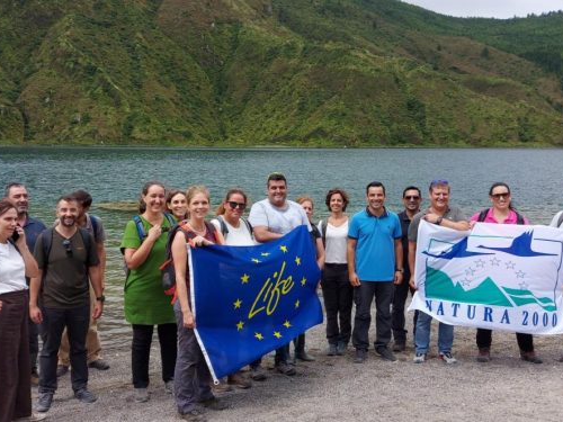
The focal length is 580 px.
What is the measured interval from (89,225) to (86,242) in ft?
1.27

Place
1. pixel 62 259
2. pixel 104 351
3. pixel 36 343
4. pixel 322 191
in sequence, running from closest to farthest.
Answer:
pixel 62 259 < pixel 36 343 < pixel 104 351 < pixel 322 191

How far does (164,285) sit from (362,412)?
2.80 meters

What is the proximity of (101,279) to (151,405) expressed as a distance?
1699mm

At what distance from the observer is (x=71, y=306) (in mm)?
6932

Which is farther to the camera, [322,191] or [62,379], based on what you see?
[322,191]

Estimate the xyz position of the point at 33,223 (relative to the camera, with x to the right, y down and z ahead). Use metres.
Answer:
(-3.44, 0.17, 7.97)

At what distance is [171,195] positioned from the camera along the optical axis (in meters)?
7.81

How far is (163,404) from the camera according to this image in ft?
23.9

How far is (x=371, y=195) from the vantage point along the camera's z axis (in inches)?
343

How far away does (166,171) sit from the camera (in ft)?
257

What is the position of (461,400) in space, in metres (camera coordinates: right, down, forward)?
(2.26, 2.38, 7.43)

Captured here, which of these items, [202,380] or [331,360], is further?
[331,360]

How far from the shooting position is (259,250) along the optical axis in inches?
294

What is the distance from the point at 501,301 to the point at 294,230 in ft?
11.3

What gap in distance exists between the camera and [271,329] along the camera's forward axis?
770cm

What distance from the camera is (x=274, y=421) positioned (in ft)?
22.1

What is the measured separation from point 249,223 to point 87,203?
2.13 meters

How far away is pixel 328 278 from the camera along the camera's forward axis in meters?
9.04

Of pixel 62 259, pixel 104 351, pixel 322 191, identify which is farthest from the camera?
pixel 322 191

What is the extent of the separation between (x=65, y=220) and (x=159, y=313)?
1601 millimetres

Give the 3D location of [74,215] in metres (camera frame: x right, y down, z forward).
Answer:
(-2.44, 0.05, 6.83)
